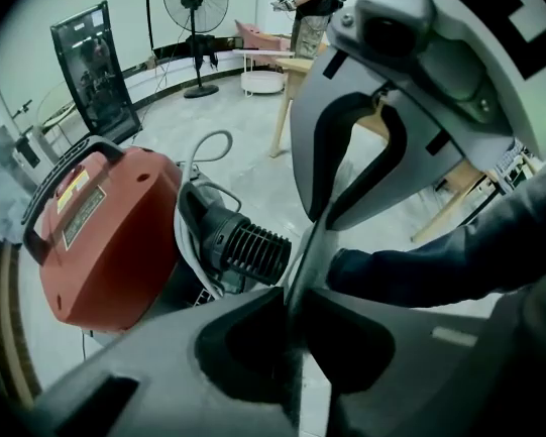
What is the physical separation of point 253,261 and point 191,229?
0.188 ft

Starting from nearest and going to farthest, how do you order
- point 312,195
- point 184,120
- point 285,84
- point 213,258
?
1. point 312,195
2. point 213,258
3. point 184,120
4. point 285,84

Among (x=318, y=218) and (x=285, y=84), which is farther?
(x=285, y=84)

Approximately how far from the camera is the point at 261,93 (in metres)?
1.35

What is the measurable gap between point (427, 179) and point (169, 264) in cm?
19.7

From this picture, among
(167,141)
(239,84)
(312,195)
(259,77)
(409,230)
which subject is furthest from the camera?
(239,84)

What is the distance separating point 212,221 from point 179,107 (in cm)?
175.2

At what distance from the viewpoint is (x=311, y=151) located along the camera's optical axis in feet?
0.29

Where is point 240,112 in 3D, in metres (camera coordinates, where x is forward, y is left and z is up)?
(1.083, 0.282, 0.856)

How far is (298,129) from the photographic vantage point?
8.5 centimetres

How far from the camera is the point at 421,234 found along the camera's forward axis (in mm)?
517

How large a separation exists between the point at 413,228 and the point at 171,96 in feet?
8.77

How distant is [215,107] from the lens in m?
1.14

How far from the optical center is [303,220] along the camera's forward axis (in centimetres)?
60.9

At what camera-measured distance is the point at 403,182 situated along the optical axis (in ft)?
0.21

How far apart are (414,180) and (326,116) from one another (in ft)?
0.20

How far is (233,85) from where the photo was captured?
1.53 metres

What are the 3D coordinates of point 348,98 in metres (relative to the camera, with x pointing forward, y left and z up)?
(0.062, -0.039, 0.065)

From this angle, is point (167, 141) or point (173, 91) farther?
point (173, 91)

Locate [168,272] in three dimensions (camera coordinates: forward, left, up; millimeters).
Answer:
(121, 95, -49)

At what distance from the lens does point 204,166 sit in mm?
750

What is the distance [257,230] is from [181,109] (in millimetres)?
1692

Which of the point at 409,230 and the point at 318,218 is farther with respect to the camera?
the point at 409,230
